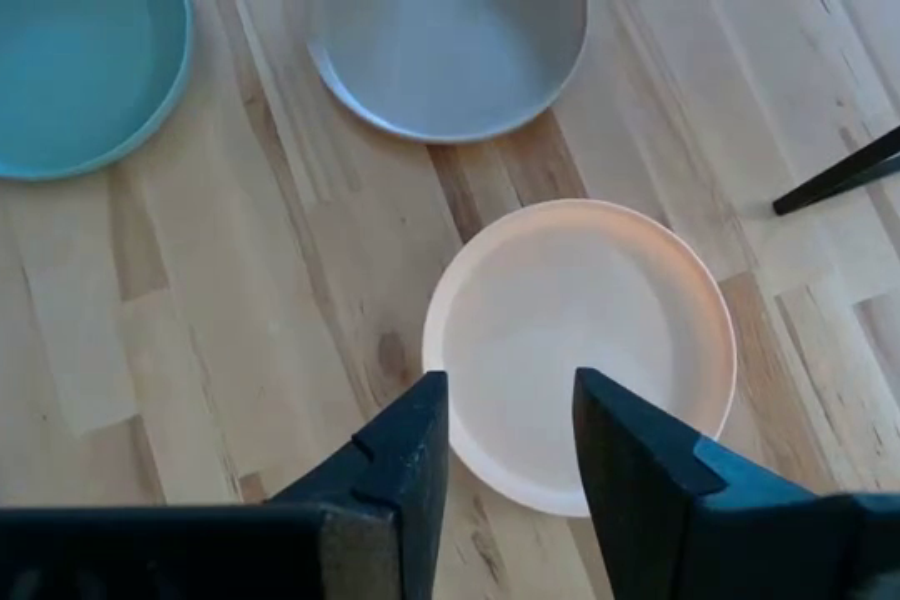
Seen from the wrist camera, the teal plate at (55, 74) is offset from the fingertips by 28.1cm left.
To line up on the teal plate at (55, 74), the camera view shows the gripper should go up.
Moving straight along its axis, the tool tip reaches the level of the teal plate at (55, 74) after 28.7cm.
